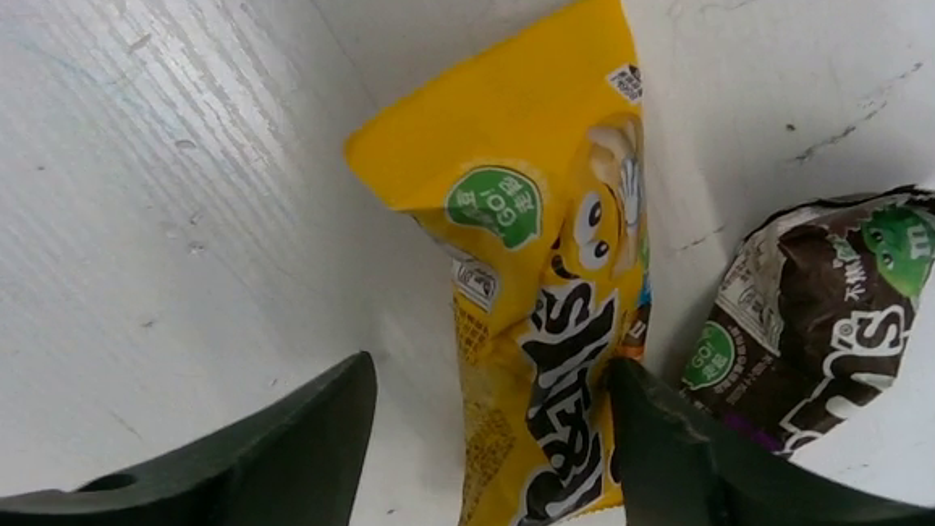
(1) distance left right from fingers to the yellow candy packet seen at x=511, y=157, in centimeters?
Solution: 0.5 to the right
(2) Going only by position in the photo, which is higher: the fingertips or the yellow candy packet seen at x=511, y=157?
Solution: the yellow candy packet seen at x=511, y=157
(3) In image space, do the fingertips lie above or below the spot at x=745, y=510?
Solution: above
